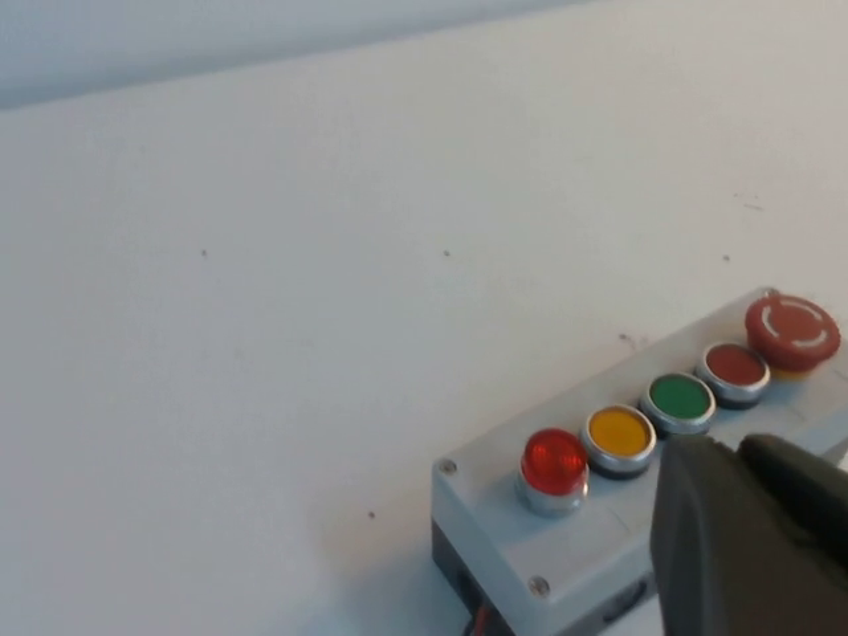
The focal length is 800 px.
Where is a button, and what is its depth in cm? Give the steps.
Position in the image: (793, 331)
Edges: (759, 299), (821, 361)
Apparent span = sqrt((821 - 759)^2 + (361 - 299)^2) = 88 px
True span ≈ 3.8 cm
Depth = focal length * true span / apparent span = 800 * 3.8 / 88 = 34.5 cm
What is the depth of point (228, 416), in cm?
43.0
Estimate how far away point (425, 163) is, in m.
0.58
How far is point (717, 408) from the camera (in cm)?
34.6
